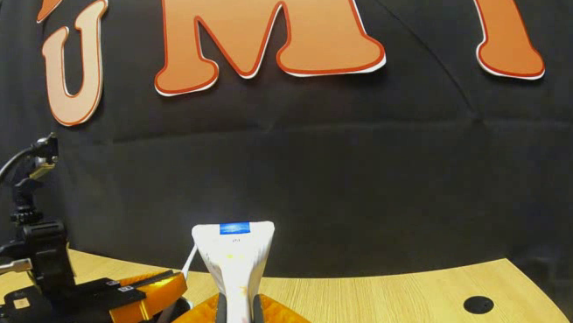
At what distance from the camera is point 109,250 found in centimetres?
53.3

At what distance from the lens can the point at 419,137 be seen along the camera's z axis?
0.370 m

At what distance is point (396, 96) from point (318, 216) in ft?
0.768

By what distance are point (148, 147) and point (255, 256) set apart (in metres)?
0.389

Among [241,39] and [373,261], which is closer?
[241,39]

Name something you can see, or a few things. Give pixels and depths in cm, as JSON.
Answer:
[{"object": "upright toothpaste tube", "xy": [234, 272], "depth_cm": 13.4}]

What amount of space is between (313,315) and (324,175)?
24.2 centimetres

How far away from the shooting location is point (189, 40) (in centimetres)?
38.5

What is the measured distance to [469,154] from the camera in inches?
14.21

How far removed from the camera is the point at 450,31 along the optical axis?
1.032 ft

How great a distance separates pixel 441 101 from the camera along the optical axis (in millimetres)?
348

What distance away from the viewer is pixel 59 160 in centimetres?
51.6

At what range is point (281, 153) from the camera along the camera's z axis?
0.412m

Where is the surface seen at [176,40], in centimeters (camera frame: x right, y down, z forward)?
(-16.7, -22.4, 38.8)

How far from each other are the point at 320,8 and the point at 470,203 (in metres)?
0.399

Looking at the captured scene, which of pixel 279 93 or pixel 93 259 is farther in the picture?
pixel 93 259

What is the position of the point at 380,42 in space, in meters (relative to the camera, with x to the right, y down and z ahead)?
(0.135, -0.183, 0.340)
